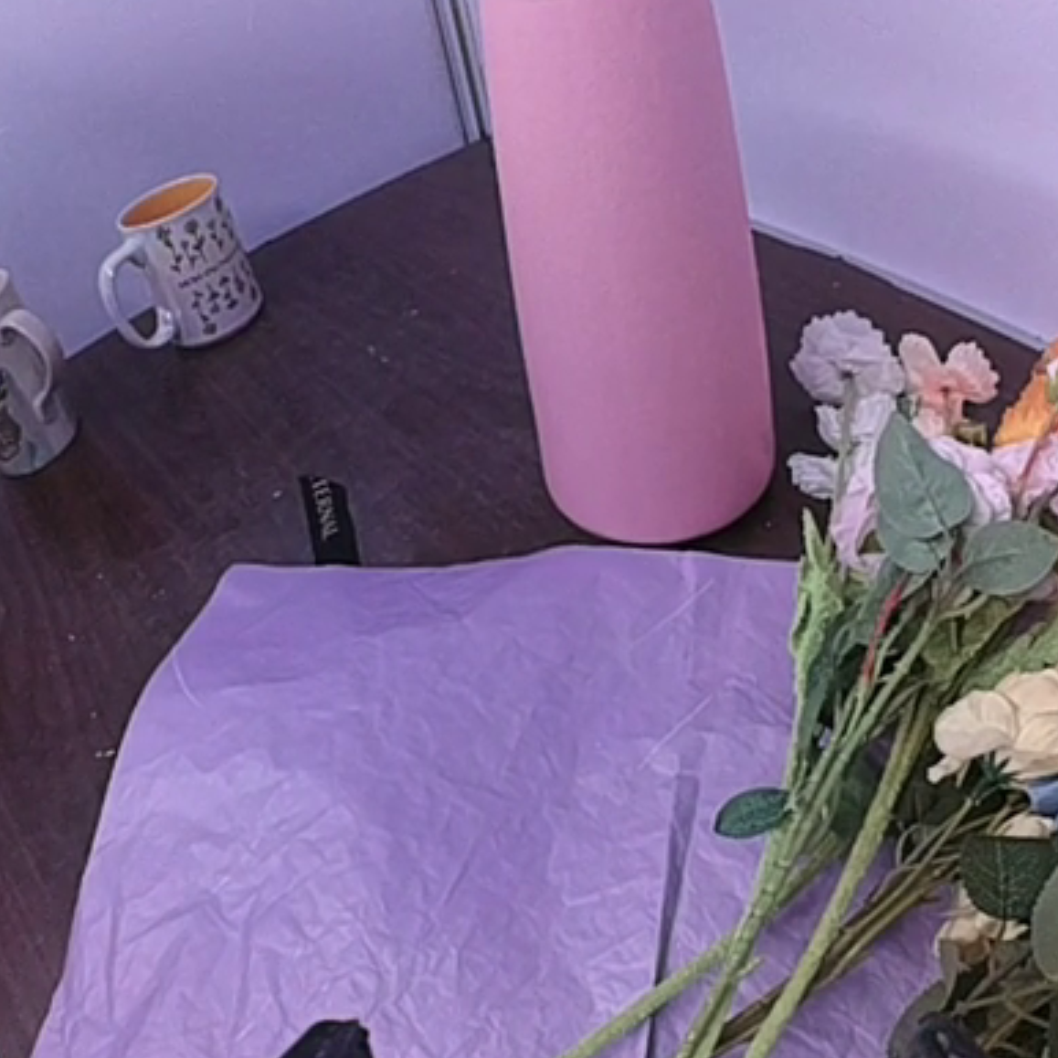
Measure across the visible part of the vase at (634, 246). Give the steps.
True span: about 10.3 cm
Opposite edges: (512, 265), (750, 230)
Span in the image = sqrt((750 - 512)^2 + (265 - 230)^2) = 241 px
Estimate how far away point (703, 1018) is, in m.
0.277
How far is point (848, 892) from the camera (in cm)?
30.3
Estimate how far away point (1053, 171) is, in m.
0.495
